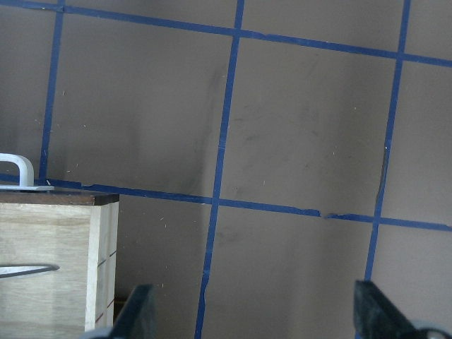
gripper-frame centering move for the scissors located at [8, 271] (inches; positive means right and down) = (-9.4, 2.6)
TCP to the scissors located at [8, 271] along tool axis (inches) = 6.7
